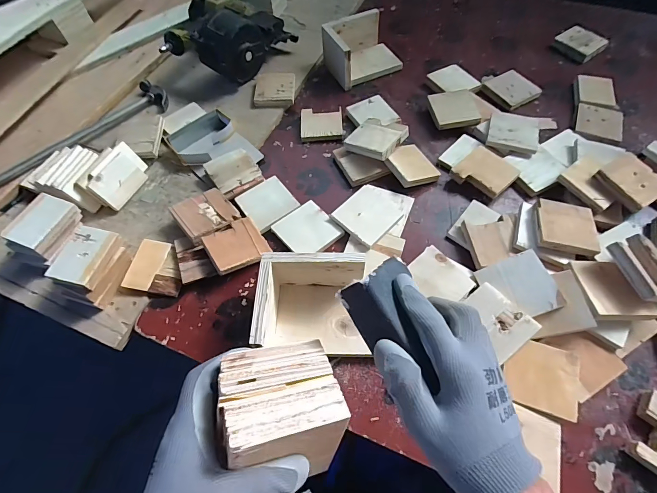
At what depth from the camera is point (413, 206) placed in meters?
0.616

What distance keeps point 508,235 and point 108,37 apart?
99.1cm

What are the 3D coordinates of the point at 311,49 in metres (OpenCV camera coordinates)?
(-0.044, -0.503, 0.882)

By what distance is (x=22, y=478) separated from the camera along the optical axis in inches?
40.27

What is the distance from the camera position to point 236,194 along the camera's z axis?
24.59 inches

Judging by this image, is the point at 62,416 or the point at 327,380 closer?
the point at 327,380

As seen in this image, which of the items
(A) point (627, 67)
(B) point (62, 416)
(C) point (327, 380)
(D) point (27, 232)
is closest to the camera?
(C) point (327, 380)

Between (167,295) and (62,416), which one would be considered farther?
(62,416)

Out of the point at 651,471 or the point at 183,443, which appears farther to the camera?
the point at 651,471

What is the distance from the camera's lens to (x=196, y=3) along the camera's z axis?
0.821 metres

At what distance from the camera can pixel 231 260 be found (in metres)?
0.539

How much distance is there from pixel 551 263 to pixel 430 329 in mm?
368

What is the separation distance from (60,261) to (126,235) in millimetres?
110

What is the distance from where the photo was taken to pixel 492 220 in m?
0.578

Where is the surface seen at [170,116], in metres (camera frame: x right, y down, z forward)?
(-0.324, -0.267, 0.709)

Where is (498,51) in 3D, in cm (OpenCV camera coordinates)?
(40.7, -46.7, 82.5)

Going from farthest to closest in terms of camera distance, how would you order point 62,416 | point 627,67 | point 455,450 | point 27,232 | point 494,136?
point 62,416 > point 627,67 > point 494,136 > point 27,232 > point 455,450

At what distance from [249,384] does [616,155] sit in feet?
2.331

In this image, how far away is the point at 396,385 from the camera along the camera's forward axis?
26.1 centimetres

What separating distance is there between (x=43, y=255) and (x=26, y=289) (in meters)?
0.069

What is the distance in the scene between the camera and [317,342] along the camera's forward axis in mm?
304

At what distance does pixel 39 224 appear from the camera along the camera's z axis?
0.540 meters

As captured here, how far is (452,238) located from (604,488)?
36.6 centimetres
